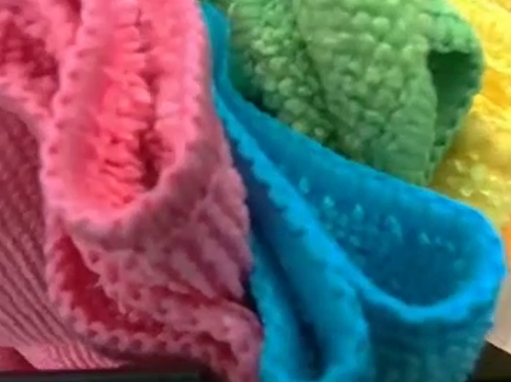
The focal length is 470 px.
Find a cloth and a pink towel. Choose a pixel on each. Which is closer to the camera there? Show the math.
Cloth: pixel (402, 322), depth ≈ 5.9 cm
Pink towel: pixel (27, 221), depth ≈ 8.1 cm
Comparison: 5.9 < 8.1
Answer: cloth
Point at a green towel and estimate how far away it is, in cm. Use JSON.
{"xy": [355, 47], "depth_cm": 7.8}
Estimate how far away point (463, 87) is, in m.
0.09
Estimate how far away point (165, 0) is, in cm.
7.1
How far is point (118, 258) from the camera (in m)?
0.06
